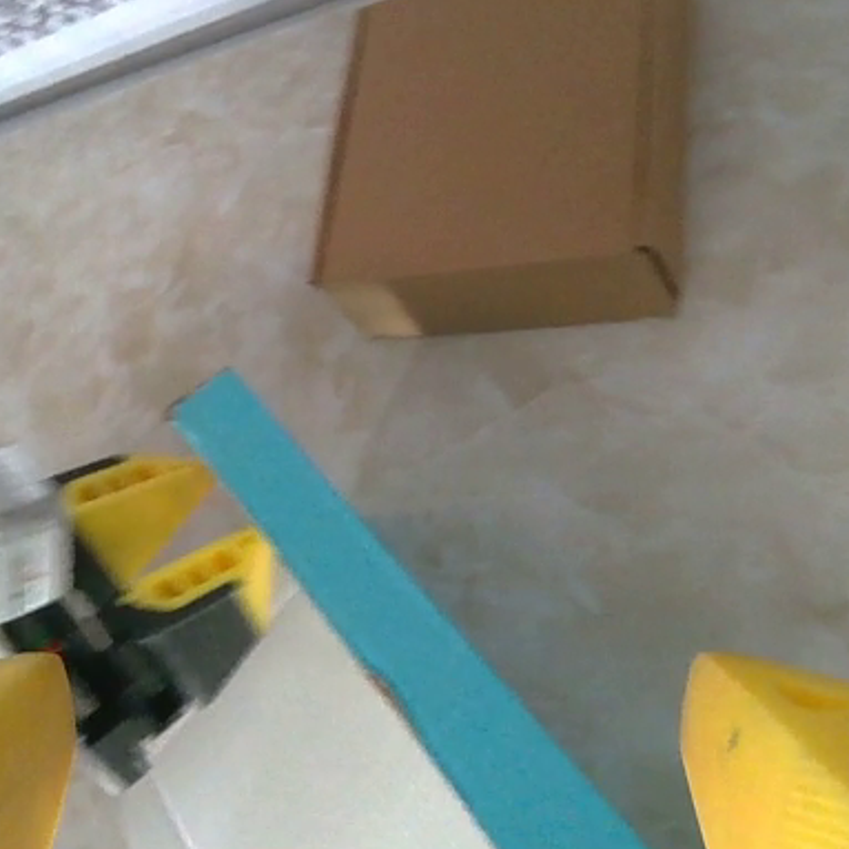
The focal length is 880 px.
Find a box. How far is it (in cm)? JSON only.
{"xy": [508, 171], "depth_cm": 35.5}
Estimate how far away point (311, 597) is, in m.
0.24
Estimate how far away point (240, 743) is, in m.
0.39
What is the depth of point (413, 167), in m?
0.38
